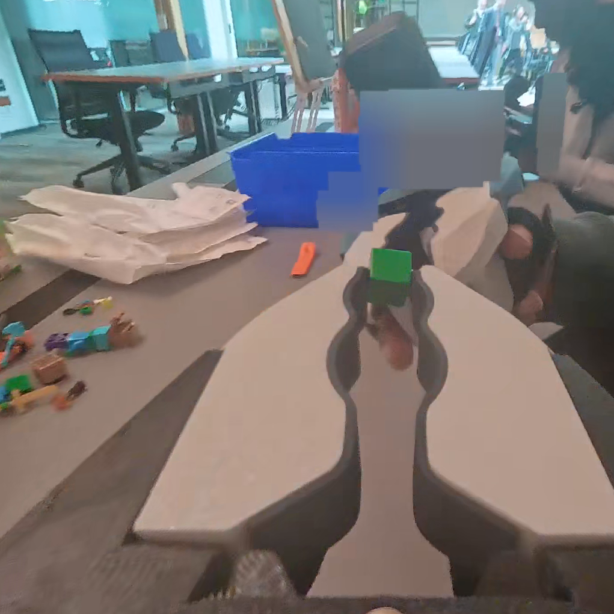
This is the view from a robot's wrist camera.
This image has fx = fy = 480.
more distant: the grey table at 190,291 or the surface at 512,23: the surface at 512,23
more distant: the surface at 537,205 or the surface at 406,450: the surface at 537,205
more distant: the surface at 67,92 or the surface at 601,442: the surface at 67,92
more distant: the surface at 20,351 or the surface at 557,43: the surface at 557,43
